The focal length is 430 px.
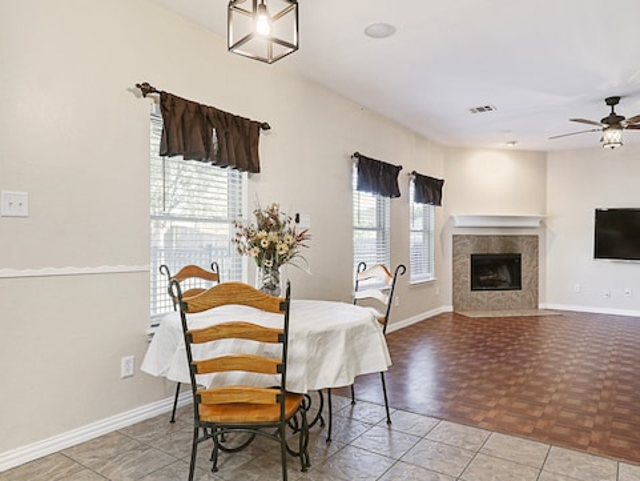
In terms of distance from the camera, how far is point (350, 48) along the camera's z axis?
3.56 metres

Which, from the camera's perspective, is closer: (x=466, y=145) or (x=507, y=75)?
(x=507, y=75)

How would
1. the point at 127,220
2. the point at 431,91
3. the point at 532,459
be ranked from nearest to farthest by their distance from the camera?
the point at 532,459
the point at 127,220
the point at 431,91

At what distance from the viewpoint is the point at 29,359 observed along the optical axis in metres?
2.34

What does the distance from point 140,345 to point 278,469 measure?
1.25 meters

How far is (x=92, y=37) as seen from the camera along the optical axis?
2623 mm

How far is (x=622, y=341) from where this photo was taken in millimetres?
5032

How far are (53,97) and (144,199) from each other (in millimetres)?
747

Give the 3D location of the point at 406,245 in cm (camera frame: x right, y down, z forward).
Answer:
(121, 8, 598)

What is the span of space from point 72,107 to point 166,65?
737mm

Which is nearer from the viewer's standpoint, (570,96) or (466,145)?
(570,96)

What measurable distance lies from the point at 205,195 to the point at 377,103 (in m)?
2.52

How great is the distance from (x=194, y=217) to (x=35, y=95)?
1.22 m

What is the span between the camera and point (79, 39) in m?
2.56

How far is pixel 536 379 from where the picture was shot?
368cm

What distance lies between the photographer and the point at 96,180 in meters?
2.64

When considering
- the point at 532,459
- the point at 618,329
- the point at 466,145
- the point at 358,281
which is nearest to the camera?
the point at 532,459

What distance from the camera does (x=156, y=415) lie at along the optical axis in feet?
9.53

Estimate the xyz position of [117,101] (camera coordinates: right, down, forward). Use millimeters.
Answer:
(-1256, -861, 2744)

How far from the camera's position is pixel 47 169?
2.43 meters

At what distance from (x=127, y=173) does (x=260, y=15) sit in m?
1.41

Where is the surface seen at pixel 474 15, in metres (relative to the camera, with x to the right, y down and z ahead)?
(1.07, -1.56, 2.99)

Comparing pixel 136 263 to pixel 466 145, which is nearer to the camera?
pixel 136 263
